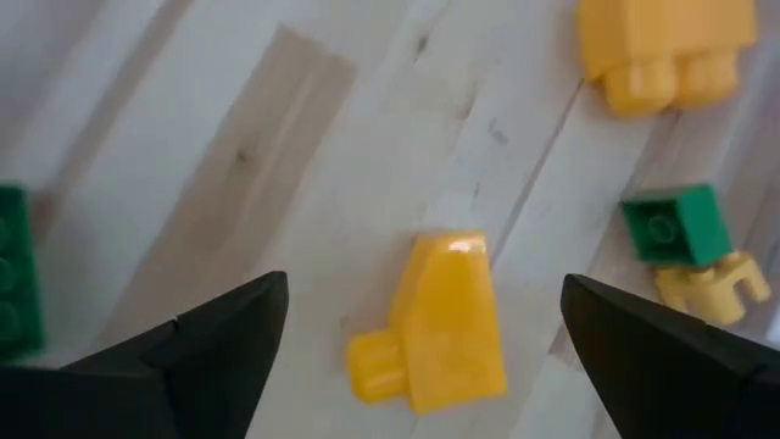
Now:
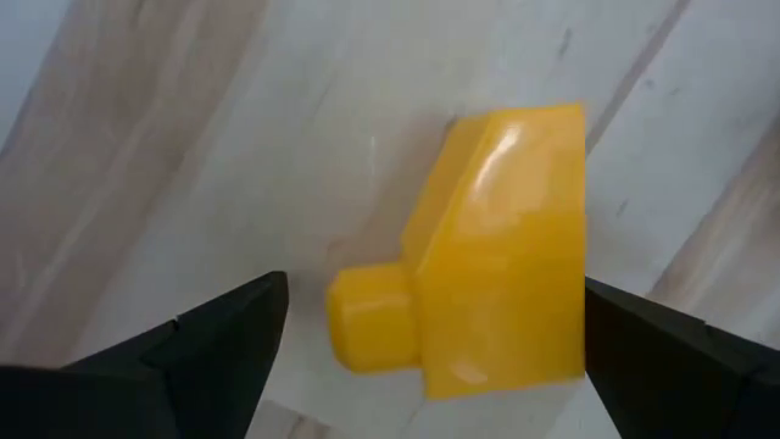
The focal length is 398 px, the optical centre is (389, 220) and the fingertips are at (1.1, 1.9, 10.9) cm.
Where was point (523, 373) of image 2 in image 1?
[473, 390]
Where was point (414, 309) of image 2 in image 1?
[401, 358]
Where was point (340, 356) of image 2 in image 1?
[357, 393]
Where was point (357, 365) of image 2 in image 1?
[368, 397]
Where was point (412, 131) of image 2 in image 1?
[392, 243]
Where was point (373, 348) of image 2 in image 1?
[377, 385]
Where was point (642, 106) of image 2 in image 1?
[530, 220]
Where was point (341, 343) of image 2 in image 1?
[357, 384]
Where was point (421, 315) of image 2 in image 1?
[405, 361]
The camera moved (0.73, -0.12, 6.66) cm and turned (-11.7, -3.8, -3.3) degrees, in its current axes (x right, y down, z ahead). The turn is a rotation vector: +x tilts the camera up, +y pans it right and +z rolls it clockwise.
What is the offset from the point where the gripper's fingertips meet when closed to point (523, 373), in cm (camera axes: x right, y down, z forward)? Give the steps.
In image 1: (473, 390)
Lens distortion: small
Without the rotation = (473, 390) rotated by (11.7, 3.8, 3.3) degrees = (488, 307)
Parallax in y = 307 − 373 = -66 px
Pixels from centre = 307 − 220 = 87 px
Depth = (focal length × move down − pixels from centre × move ahead) ÷ parallax = (398 × (-0.12) − 87 × 6.66) ÷ (-66) = (-47.76 − 579.42) ÷ (-66) = -627.18 ÷ (-66) = 9.5 cm
Right of the camera = (x − centre x) × depth ÷ focal length = (523 − 389) × 9.5 ÷ 398 = 3.2 cm
Down from the camera = (y − centre y) × depth ÷ focal length = (373 − 220) × 9.5 ÷ 398 = 3.7 cm
From the fingertips = (right, down, depth) − fingertips = (3.2, 3.7, 9.5) − (1.1, 1.9, 10.9) = (2.1, 1.8, -1.4) cm
Between the fingers? maybe
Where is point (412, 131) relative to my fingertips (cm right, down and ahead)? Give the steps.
In image 1: (392, 243)
Lens distortion: small
Without the rotation = (392, 243) rotated by (11.7, 3.8, 3.3) degrees = (420, 162)
Parallax in y = 162 − 131 = 31 px
Pixels from centre = 162 − 220 = -58 px
Depth = (focal length × move down − pixels from centre × move ahead) ÷ parallax = (398 × (-0.12) − (-58) × 6.66) ÷ 31 = (-47.76 − (-386.28)) ÷ 31 = 338.52 ÷ 31 = 10.9 cm
Right of the camera = (x − centre x) × depth ÷ focal length = (412 − 389) × 10.9 ÷ 398 = 0.6 cm
Down from the camera = (y − centre y) × depth ÷ focal length = (131 − 220) × 10.9 ÷ 398 = -2.4 cm
From the fingertips = (right, down, depth) − fingertips = (0.6, -2.4, 10.9) − (1.1, 1.9, 10.9) = (-0.5, -4.3, 0.0) cm
Between the fingers? no
